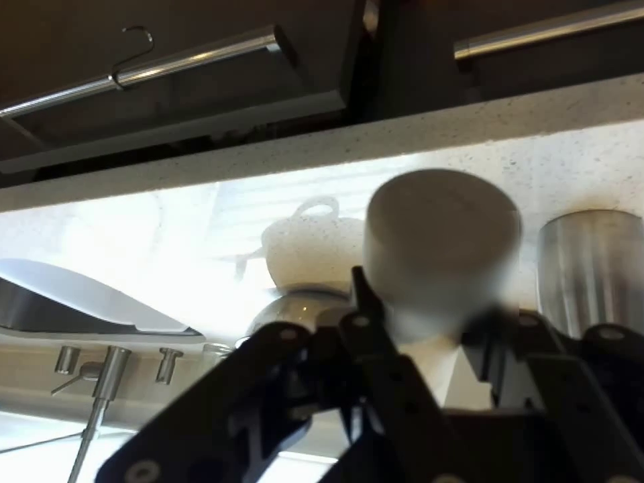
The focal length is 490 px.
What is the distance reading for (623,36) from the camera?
1.052 feet

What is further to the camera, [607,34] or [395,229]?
[607,34]

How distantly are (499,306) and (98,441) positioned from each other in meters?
1.205

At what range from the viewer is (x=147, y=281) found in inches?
26.49

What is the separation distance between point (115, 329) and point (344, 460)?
1.138 meters

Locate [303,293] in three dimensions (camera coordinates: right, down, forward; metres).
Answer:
(-0.023, 0.064, 0.606)

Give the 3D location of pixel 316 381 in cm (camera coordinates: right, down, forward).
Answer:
(-0.1, 3.4, 11.9)

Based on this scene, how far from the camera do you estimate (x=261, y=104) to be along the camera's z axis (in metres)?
0.364

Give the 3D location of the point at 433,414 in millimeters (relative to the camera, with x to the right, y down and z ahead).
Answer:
(19, 30, 85)

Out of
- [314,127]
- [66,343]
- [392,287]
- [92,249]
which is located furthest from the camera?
[66,343]

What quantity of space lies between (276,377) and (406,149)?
25.4 centimetres

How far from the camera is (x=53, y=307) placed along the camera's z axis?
3.926ft

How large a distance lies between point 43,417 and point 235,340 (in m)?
0.633

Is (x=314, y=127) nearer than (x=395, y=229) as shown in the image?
No

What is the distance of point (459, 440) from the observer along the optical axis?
0.077m

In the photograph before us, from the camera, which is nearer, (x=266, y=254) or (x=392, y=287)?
(x=392, y=287)

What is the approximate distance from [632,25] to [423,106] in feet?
0.447

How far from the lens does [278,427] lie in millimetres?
119

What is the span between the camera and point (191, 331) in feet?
3.299

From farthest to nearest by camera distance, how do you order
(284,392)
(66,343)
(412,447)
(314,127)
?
(66,343) → (314,127) → (284,392) → (412,447)

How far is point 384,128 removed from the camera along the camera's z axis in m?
0.347

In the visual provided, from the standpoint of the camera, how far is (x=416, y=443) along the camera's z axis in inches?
3.02

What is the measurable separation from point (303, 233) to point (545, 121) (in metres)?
0.241
